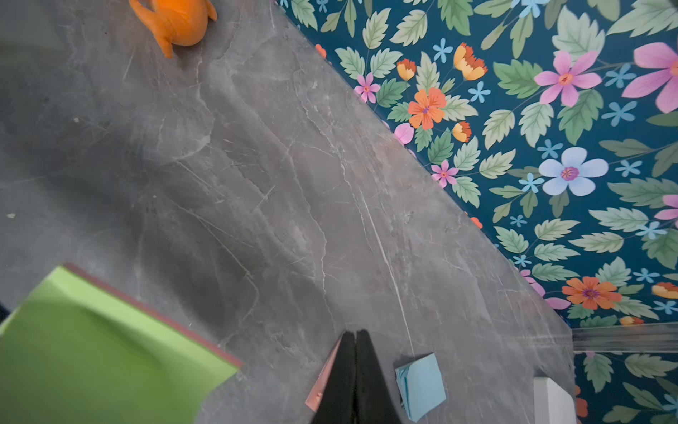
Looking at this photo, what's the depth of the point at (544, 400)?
around 15.2 inches

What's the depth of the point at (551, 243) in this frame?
around 17.6 inches

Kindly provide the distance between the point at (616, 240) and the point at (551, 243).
around 3.4 inches

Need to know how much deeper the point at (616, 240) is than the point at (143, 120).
around 3.6 inches

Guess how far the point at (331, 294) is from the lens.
around 12.4 inches

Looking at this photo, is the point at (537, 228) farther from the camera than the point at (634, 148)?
yes

